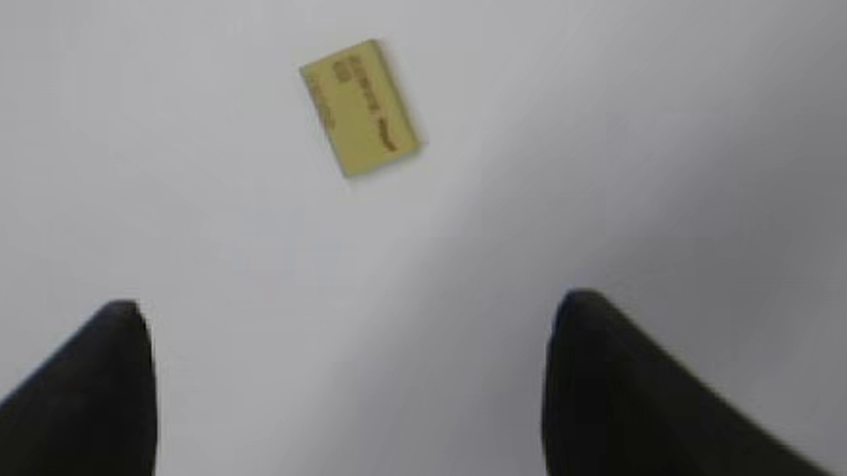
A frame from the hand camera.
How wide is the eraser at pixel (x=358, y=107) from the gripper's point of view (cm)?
2.1
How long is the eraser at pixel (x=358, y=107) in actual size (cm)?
3.1
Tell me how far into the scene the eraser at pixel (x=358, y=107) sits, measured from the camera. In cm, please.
24.0
